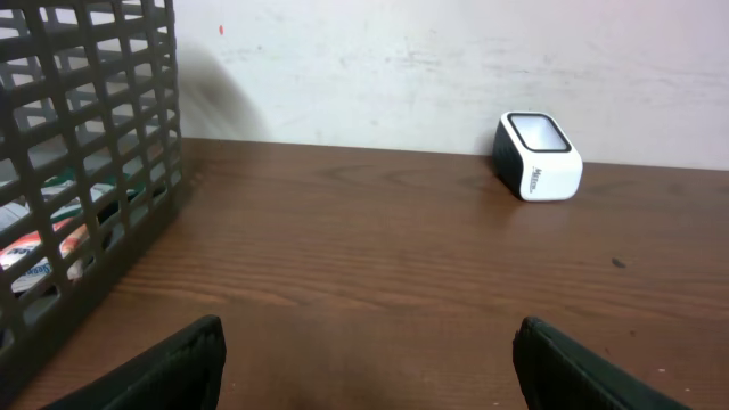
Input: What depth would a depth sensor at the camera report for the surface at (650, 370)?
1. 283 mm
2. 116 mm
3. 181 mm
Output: 1.
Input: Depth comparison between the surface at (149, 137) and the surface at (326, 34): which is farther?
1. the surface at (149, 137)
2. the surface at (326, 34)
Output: 2.
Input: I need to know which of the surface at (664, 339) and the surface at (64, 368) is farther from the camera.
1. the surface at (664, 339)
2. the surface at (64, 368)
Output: 1.
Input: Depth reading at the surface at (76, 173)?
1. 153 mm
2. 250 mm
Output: 2.
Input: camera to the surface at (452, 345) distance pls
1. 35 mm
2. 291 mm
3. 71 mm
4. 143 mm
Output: 2.
